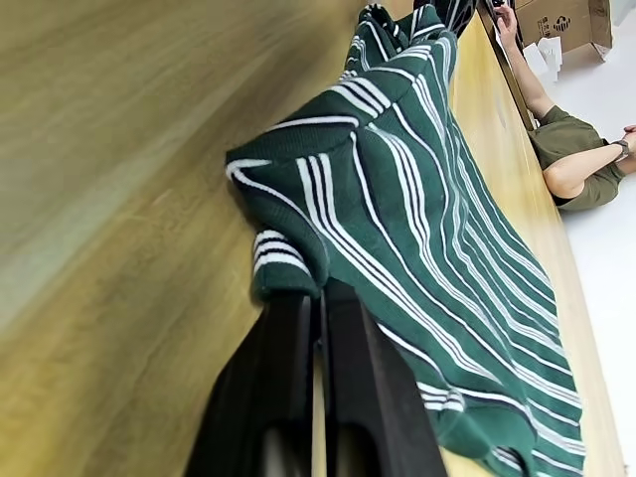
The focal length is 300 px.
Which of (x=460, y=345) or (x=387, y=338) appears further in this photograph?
(x=460, y=345)

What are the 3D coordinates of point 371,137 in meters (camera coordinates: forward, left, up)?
(0.122, -0.022, 0.048)

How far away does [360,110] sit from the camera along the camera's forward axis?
0.403ft

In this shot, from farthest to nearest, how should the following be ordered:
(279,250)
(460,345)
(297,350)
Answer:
(460,345) > (279,250) > (297,350)

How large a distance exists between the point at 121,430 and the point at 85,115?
0.219 ft

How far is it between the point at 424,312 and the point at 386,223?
0.148 ft

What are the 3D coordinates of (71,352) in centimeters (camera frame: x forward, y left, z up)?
(5.5, 4.5, -1.7)

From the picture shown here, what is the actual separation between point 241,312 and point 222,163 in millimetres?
45

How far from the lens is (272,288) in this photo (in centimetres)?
8.5

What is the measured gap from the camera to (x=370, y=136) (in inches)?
4.79

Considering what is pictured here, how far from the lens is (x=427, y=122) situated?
0.524 feet

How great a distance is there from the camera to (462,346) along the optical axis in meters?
0.15

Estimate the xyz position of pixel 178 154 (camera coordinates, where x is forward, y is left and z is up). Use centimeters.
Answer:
(8.1, 3.7, 2.8)

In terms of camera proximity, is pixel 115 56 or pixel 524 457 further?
pixel 524 457

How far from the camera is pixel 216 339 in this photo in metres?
0.08

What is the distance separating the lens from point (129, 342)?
0.203 feet

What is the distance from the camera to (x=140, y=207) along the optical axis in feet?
0.23

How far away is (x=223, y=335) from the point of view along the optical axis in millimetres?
77

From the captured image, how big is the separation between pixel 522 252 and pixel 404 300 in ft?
0.75

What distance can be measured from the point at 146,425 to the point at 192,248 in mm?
40

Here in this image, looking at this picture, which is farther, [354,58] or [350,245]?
[354,58]

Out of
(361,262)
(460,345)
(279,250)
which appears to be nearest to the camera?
(279,250)

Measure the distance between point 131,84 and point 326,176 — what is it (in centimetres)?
5.9
